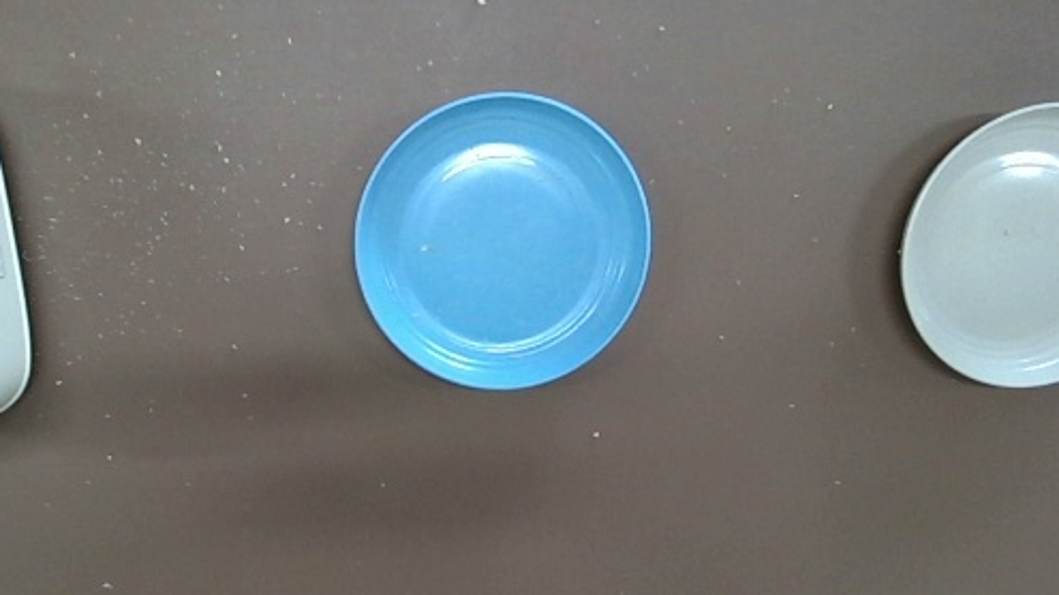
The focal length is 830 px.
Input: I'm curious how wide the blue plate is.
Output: 19.8 cm
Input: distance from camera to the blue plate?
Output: 57.2 cm
